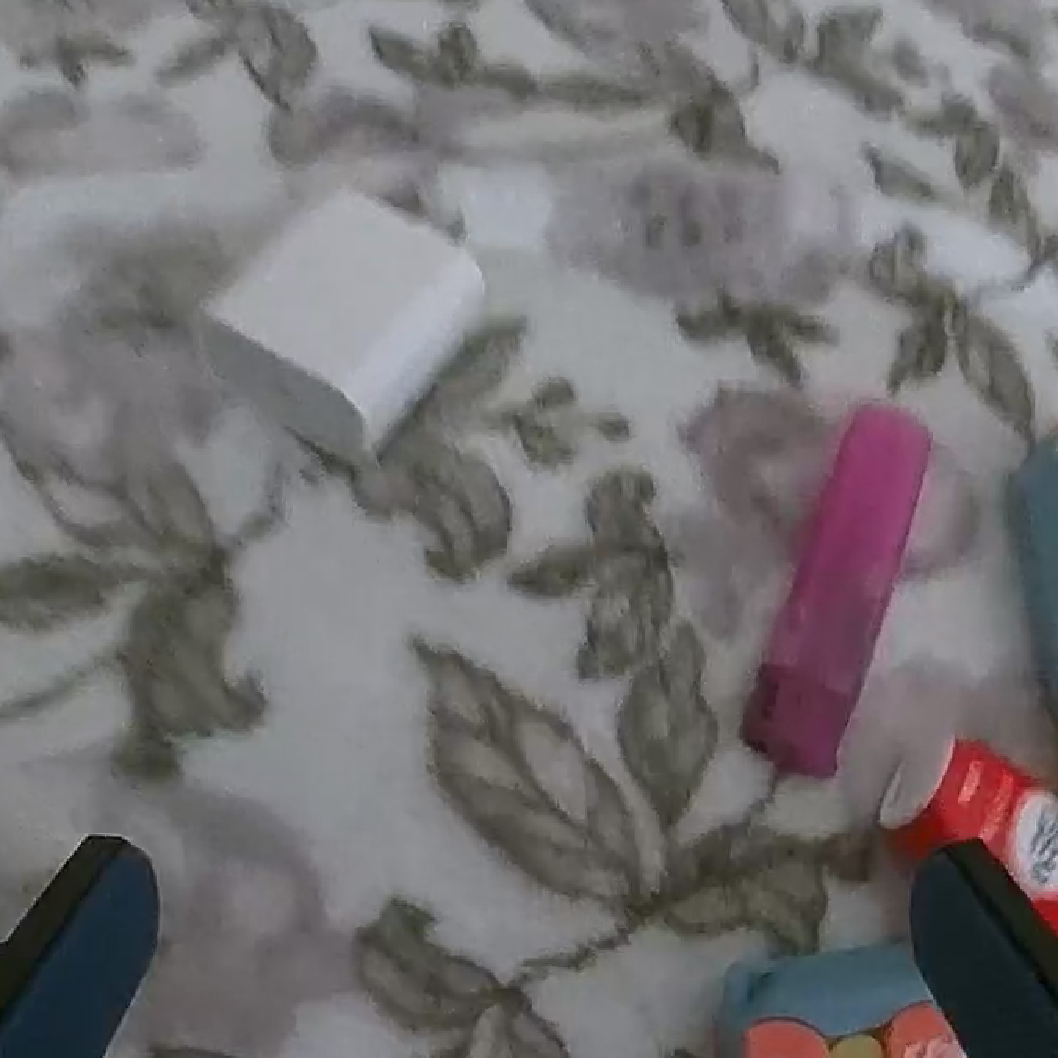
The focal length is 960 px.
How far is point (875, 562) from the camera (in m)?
0.182
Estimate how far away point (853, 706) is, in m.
0.174
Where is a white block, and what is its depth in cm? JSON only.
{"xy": [346, 324], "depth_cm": 16.9}
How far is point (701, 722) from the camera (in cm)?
17.6
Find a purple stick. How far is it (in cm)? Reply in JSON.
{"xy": [839, 590], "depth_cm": 17.9}
